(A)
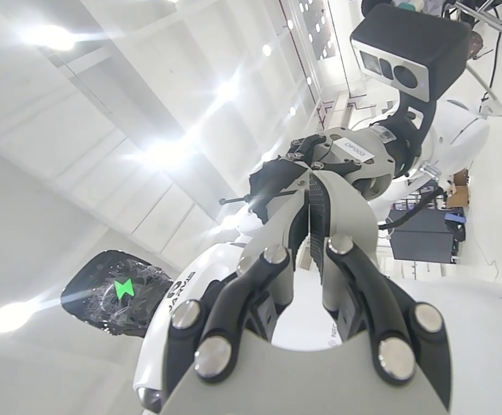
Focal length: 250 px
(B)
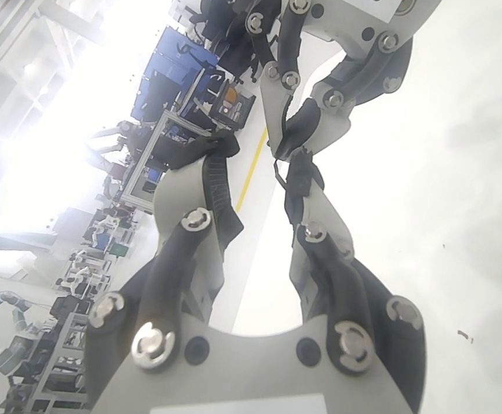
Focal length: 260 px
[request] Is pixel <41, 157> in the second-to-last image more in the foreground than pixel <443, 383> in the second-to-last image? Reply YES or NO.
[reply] NO
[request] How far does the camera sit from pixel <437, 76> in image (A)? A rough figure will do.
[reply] Around 0.1 meters
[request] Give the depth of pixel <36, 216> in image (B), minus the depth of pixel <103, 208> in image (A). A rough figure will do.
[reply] 2.2 meters
